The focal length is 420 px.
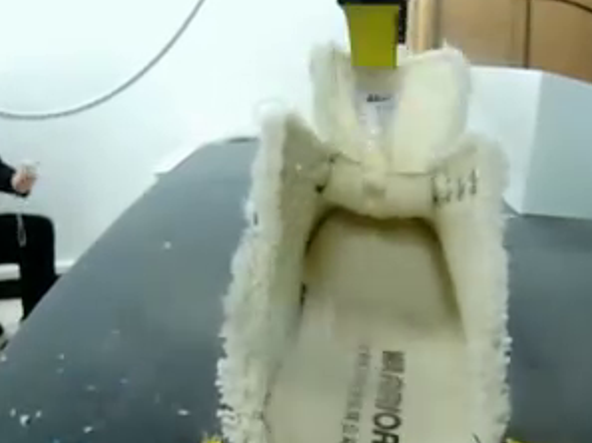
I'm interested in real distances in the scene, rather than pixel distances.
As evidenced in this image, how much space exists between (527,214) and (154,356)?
13.95 inches

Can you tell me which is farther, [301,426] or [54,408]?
[54,408]

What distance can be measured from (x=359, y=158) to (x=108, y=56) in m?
1.667

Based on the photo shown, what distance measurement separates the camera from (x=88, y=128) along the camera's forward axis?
1598mm

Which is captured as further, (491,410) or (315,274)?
(315,274)

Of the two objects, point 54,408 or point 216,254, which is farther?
point 216,254

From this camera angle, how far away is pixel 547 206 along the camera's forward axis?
1.201 ft

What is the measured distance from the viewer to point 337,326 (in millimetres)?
153

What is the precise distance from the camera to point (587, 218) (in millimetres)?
367

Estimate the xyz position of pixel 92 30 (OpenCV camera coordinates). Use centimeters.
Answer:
(-84.6, -80.2, 145.8)

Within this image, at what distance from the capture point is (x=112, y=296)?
241 mm

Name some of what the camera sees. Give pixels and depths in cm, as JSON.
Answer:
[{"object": "insole", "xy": [371, 368], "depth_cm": 13.7}]

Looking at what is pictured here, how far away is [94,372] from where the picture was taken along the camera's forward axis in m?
0.174

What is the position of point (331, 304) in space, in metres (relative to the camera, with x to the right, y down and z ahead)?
(0.014, 0.032, 0.160)

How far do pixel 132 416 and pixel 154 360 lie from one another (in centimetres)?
3.7

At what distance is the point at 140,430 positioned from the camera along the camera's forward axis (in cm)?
14.1

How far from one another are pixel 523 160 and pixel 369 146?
0.254 metres

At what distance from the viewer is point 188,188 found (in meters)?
0.457
